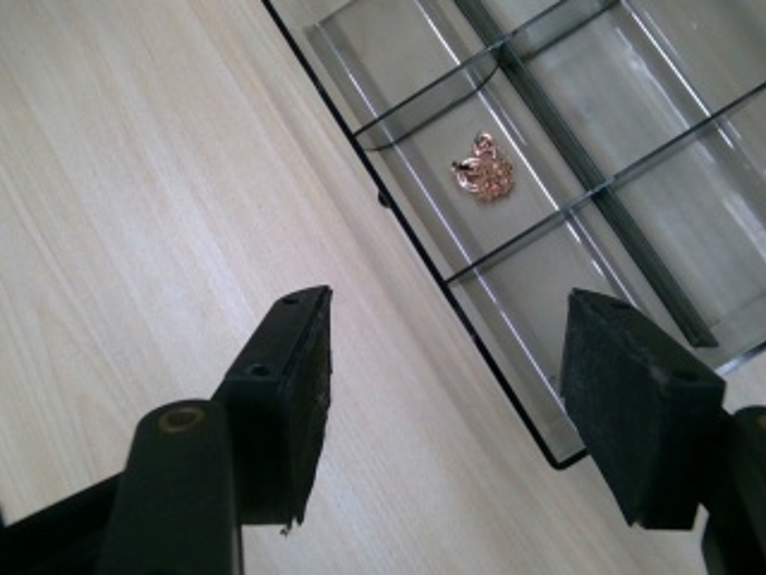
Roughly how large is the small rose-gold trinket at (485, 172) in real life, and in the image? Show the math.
Real size ≈ 1.9 cm
Edge pixels: (466, 191), (502, 156)
Apparent size = √((502 − 466)² + (191 − 156)²) = 50 px
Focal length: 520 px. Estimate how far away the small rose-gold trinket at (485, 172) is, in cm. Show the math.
Distance from the camera = focal length × real size ÷ apparent size = 520 × 1.9 ÷ 50 = 19.8 cm
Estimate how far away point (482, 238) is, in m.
0.192
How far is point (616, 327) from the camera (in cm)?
8.5
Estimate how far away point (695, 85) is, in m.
0.186
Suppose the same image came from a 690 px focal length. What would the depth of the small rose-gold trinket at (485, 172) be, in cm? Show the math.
Distance from the camera = focal length × real size ÷ apparent size = 690 × 1.9 ÷ 50 = 26.2 cm
